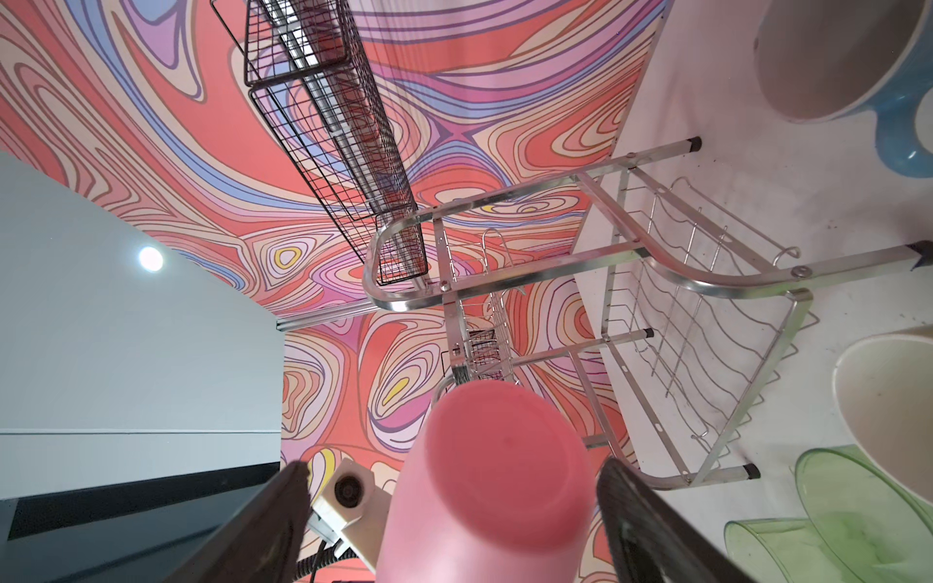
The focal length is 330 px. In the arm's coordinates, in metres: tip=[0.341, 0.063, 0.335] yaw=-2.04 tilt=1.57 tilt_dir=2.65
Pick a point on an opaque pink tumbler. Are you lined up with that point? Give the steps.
Opaque pink tumbler: at (493, 499)
Spot straight below the gripper: right of the picture
Error right in the picture ~ 0.019 m, ignoring height (the point only appears left of the landing spot because of the viewpoint)
Error up in the picture ~ -0.005 m
Picture right, in the arm's axes = (cos(yaw), sin(yaw)) = (cos(-2.04), sin(-2.04)) = (-0.452, -0.892)
Picture up, in the arm's axes = (-sin(yaw), cos(yaw)) = (0.892, -0.452)
Move = error right * picture right + error up * picture up = 0.019 * (-0.452, -0.892) + (-0.005) * (0.892, -0.452) = (-0.013, -0.015) m
Goal = tip + move = (0.341, 0.063) + (-0.013, -0.015) = (0.328, 0.048) m
Length of the move = sqrt((-0.013)**2 + (-0.015)**2) = 0.01985 m
Lined up (within 0.02 m)? 0.01985 < 0.02, so yes
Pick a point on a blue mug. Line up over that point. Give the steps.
Blue mug: at (834, 59)
Spot straight below the gripper: right of the picture
Error right in the picture ~ -0.076 m
Error up in the picture ~ -0.162 m
Picture right, in the arm's axes = (cos(yaw), sin(yaw)) = (cos(-2.04), sin(-2.04)) = (-0.452, -0.892)
Picture up, in the arm's axes = (-sin(yaw), cos(yaw)) = (0.892, -0.452)
Move = error right * picture right + error up * picture up = -0.076 * (-0.452, -0.892) + (-0.162) * (0.892, -0.452) = (-0.110, 0.141) m
Goal = tip + move = (0.341, 0.063) + (-0.110, 0.141) = (0.231, 0.204) m
Length of the move = sqrt((-0.110)**2 + 0.141**2) = 0.179 m
Already lined up (within 0.02 m)? 0.179 >= 0.02, so no
